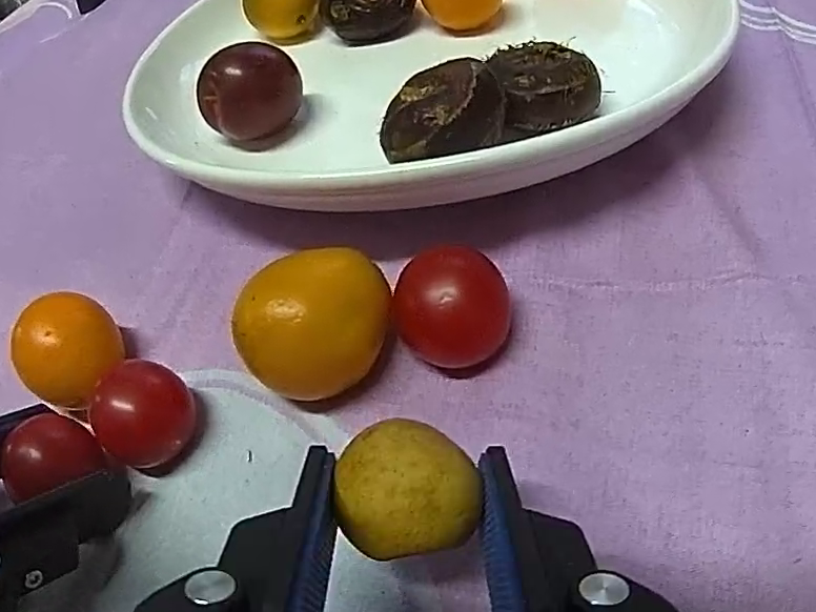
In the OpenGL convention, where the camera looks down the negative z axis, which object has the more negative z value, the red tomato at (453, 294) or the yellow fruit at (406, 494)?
The red tomato

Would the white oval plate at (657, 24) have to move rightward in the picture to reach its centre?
No

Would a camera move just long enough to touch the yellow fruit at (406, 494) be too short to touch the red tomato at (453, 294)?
Yes

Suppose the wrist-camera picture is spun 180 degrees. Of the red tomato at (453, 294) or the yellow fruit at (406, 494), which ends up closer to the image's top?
The yellow fruit

